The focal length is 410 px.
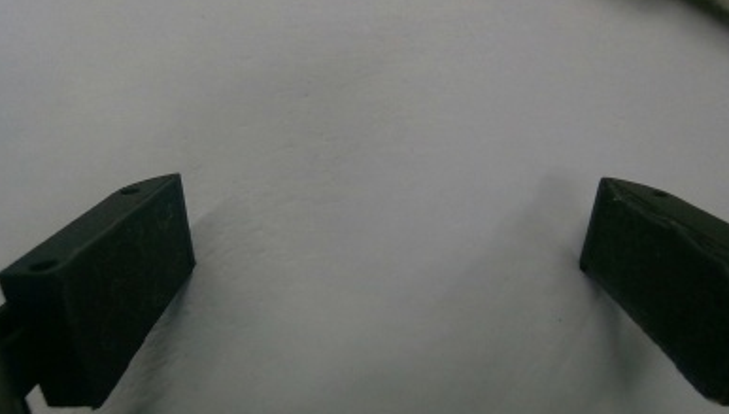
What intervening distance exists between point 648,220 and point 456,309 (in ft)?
0.141

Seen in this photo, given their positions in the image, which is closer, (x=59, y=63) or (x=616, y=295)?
(x=616, y=295)

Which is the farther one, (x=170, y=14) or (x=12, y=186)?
(x=170, y=14)

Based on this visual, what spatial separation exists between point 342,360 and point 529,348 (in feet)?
0.138

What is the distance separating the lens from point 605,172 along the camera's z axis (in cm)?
11.2

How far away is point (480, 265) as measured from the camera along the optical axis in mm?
100

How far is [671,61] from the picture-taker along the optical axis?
128 millimetres

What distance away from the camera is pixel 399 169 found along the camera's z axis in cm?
10.9

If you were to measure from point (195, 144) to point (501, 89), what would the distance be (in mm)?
89

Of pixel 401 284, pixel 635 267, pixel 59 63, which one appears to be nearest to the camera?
pixel 635 267

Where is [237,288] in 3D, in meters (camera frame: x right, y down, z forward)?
(-0.030, 0.019, 0.095)

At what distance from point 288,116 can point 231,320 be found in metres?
0.056

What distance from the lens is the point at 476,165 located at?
0.363 feet

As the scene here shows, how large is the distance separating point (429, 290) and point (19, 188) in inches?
4.19

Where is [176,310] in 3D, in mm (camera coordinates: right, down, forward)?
(-43, 24, 92)

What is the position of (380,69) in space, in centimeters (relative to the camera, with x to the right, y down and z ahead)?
(0.5, -4.1, 12.2)

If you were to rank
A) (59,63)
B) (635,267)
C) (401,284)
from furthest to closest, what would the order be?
(59,63)
(401,284)
(635,267)

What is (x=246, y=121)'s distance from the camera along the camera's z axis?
11.3 centimetres

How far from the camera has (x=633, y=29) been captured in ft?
0.433

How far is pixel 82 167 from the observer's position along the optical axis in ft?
0.345

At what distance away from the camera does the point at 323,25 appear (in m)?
0.128

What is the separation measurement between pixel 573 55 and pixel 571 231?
0.195ft
